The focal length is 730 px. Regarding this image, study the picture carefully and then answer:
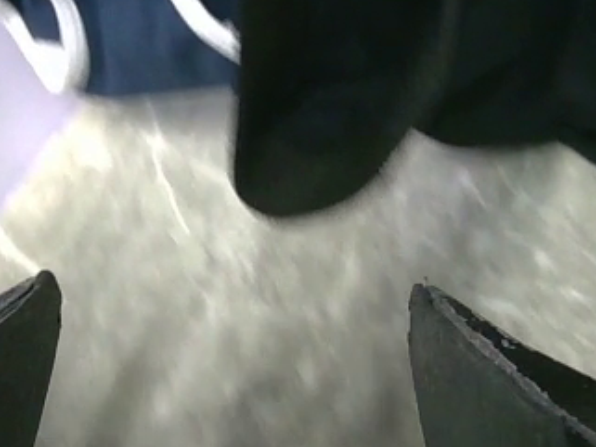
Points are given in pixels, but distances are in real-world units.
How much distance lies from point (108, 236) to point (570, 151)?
173mm

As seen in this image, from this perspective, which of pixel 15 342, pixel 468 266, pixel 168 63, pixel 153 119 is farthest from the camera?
pixel 153 119

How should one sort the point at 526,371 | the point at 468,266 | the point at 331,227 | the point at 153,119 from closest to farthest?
the point at 526,371, the point at 468,266, the point at 331,227, the point at 153,119

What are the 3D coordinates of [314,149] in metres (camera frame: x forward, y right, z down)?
(0.165, 0.004, -0.017)

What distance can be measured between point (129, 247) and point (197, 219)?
29 millimetres

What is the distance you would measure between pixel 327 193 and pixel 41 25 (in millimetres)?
194

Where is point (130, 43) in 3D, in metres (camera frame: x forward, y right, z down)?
(0.281, -0.066, -0.071)

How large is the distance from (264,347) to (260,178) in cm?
9.2

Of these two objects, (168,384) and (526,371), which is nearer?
(526,371)

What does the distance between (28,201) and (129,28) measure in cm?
9.3

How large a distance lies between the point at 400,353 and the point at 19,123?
0.672ft

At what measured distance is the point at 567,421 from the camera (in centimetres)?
8.2

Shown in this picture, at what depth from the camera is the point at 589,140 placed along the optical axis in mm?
235

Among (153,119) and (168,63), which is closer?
(168,63)

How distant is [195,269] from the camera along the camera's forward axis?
0.863 feet

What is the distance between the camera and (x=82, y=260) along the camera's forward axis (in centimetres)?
28.3

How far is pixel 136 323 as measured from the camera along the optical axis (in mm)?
256

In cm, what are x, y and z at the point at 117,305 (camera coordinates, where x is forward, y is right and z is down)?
(26.4, -6.6, 3.0)

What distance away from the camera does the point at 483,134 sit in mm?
237

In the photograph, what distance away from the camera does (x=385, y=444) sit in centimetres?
20.4

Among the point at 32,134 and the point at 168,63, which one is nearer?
the point at 168,63

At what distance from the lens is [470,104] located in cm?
22.3

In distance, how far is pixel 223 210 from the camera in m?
0.276
